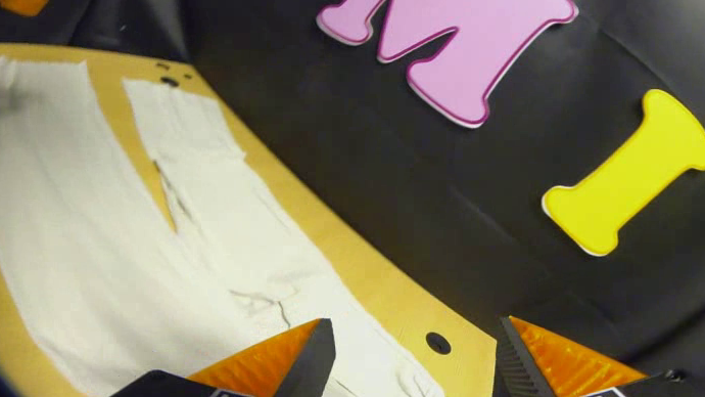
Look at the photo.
The spot at [173, 358] and the spot at [247, 309]: how much farther off is the second one?
0.117 m
Judging from the image, how far is the spot at [247, 309] from the spot at [173, 358]?
0.128 m
what depth is the spot at [183, 320] at
0.286 m
please estimate depth for the spot at [240, 315]
0.343 m
